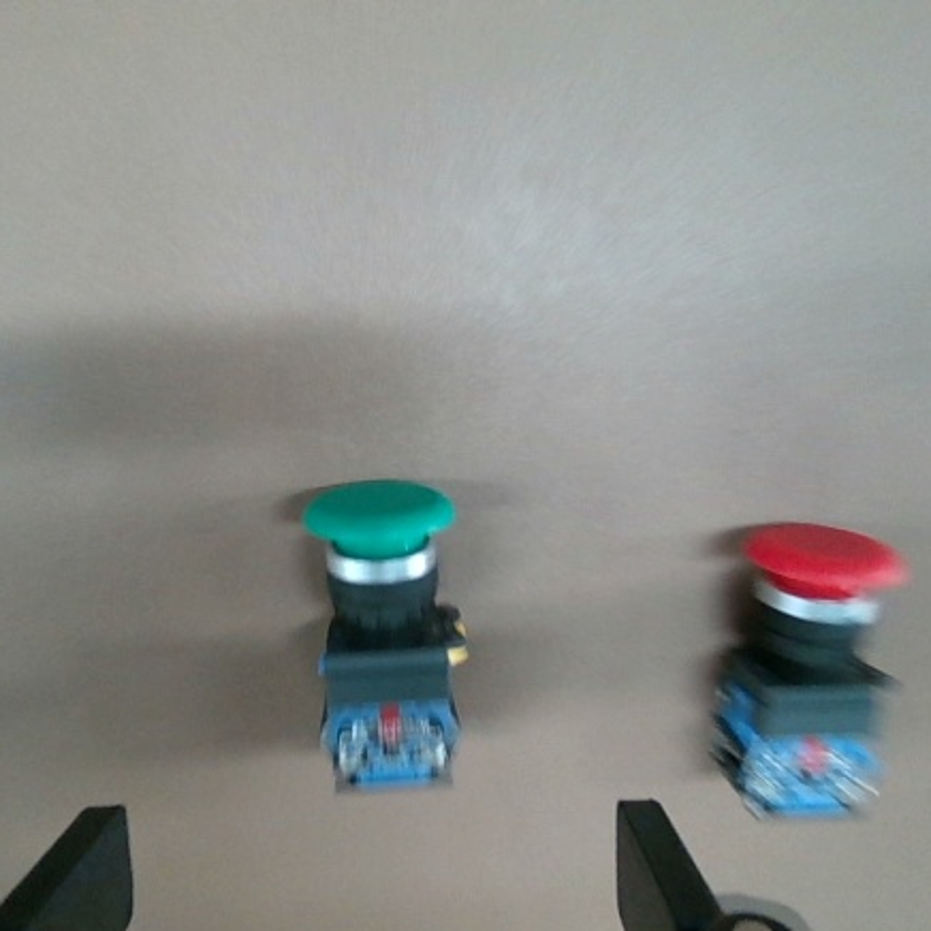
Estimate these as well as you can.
Would the green button located at <379, 641> remain out ahead of the end effector after it moves 8cm forward? No.
Homework: in the wrist camera image, how far above or below the gripper axis is the green button located at <379, 641>? In centimeters, please. Count down as positive. -2.1
